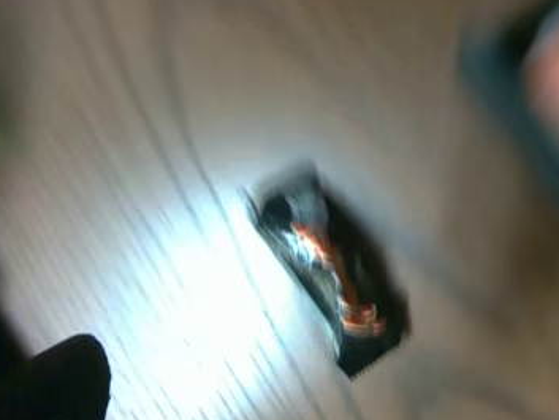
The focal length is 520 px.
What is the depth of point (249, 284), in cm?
23.3
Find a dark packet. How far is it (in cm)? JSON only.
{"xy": [323, 248], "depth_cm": 20.1}
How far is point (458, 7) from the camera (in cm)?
21.4
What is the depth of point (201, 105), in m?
0.23
